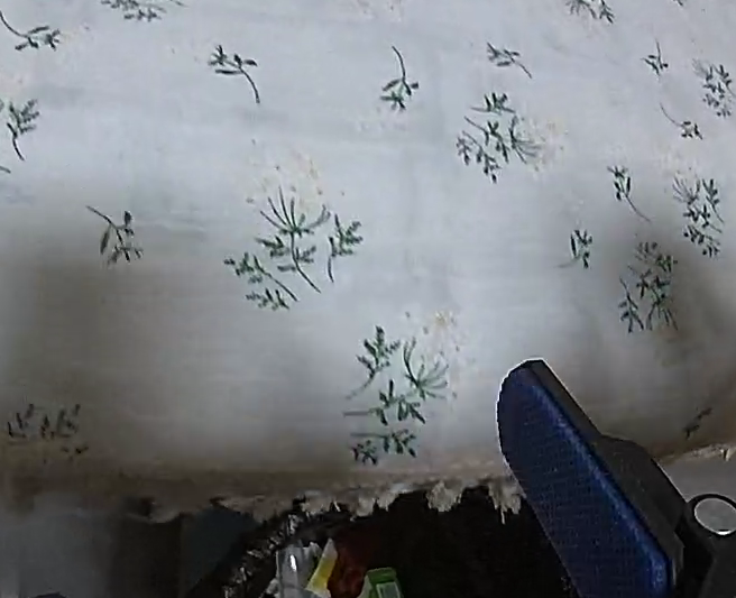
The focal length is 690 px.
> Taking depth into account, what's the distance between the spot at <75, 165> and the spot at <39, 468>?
~100 millimetres
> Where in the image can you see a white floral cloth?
<181, 127>
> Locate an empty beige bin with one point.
I'd need a view that shows the empty beige bin, and this one doesn't.
